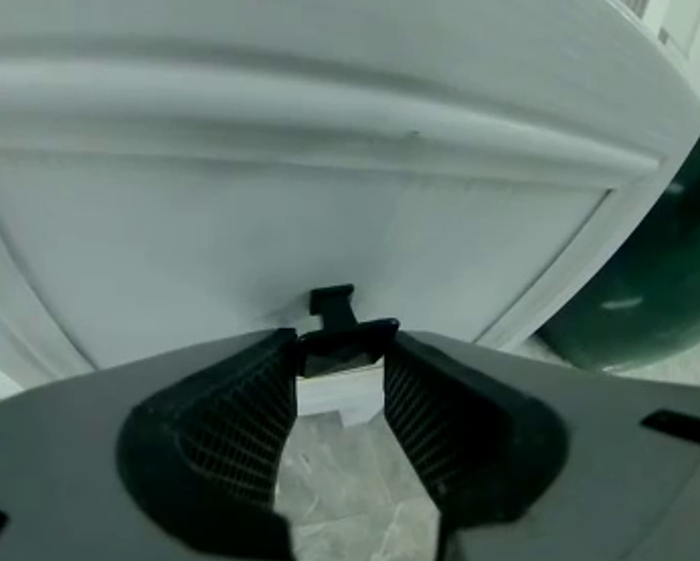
the spot at pixel <547, 402> distance from viewpoint ... 6.1 centimeters
the spot at pixel <134, 55> distance to camera ... 4.8 centimeters
dist the spot at pixel <106, 47> to the spot at pixel <547, 402> ... 12.7 centimeters
the spot at pixel <106, 47> z-depth ... 4.5 centimeters
the spot at pixel <369, 464> depth (from camera) ... 50.2 centimeters
